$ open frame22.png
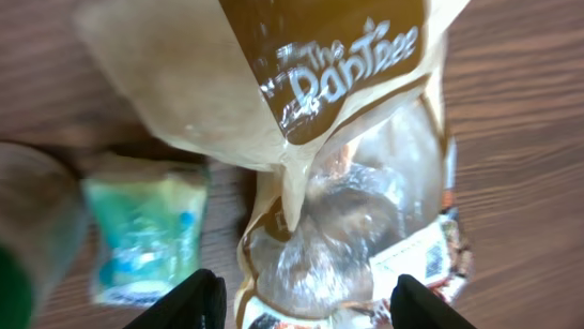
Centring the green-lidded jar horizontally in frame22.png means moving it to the right.
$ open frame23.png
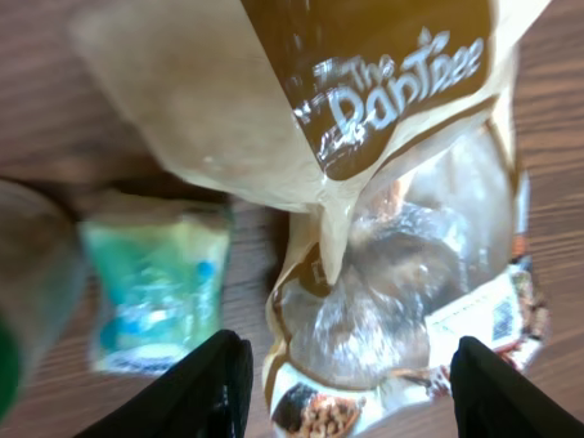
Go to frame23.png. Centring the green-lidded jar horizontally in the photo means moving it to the right.
